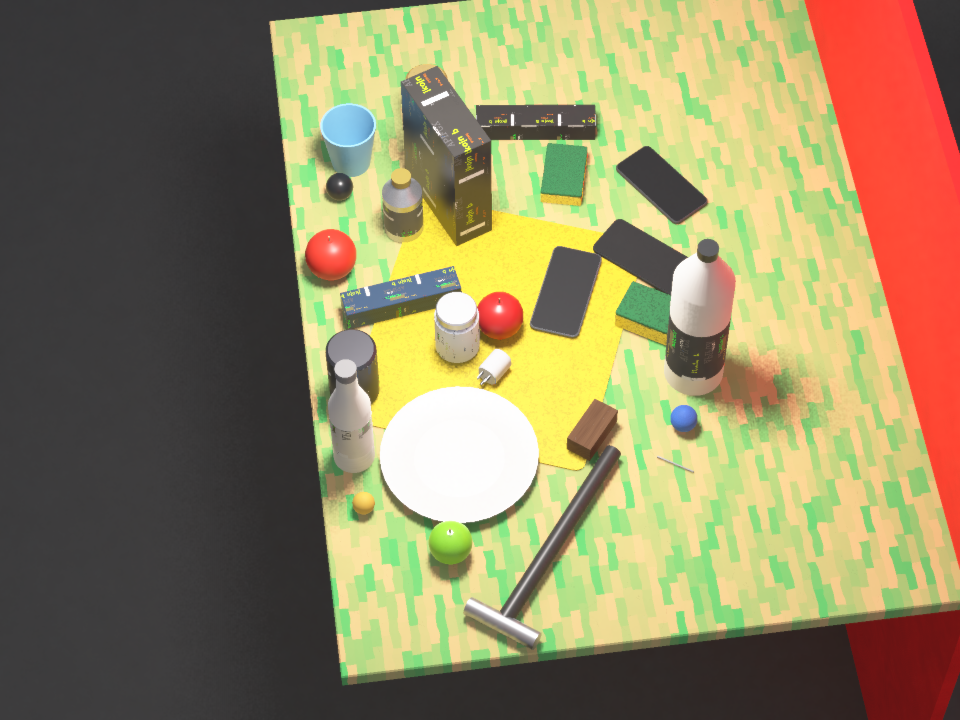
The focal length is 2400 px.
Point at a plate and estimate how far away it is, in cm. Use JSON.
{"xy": [459, 454], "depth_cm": 347.8}
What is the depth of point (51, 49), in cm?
494.2
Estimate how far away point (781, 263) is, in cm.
366.7
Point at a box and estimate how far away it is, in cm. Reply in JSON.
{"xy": [398, 297], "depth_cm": 358.9}
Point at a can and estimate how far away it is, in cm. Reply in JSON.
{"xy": [358, 353], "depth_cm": 344.9}
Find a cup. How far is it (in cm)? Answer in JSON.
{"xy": [349, 138], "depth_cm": 378.0}
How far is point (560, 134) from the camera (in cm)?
379.0
